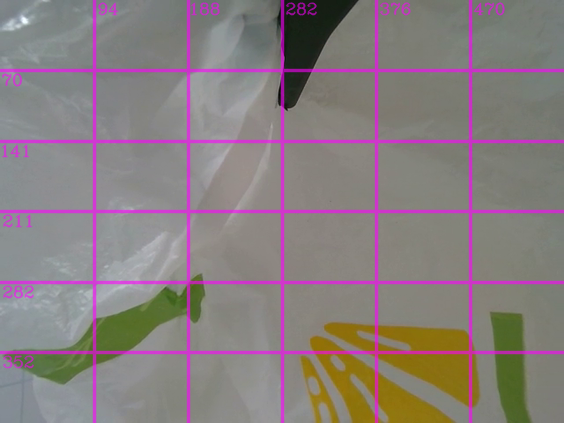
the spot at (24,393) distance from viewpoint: 612mm
